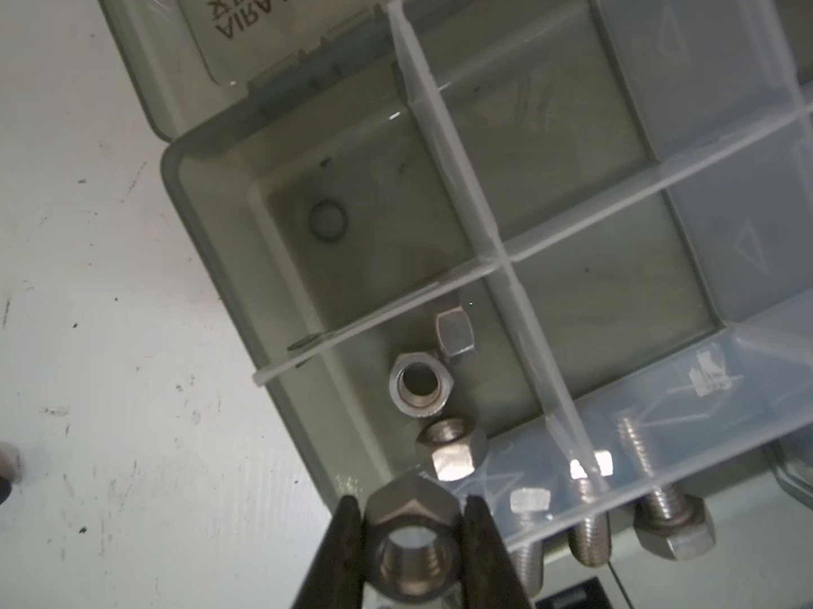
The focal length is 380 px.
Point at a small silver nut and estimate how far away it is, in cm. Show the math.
Pixel: (451, 443)
Endpoints: (418, 459), (487, 438)
Size in the image = √((487 - 418)² + (459 - 438)²) = 72 px
Actual size ≈ 2.6 cm
Distance from the camera = focal length · actual size / size in the image = 380 · 2.6 / 72 = 13.7 cm
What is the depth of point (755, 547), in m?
0.13
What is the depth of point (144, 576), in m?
0.17
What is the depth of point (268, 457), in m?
0.16
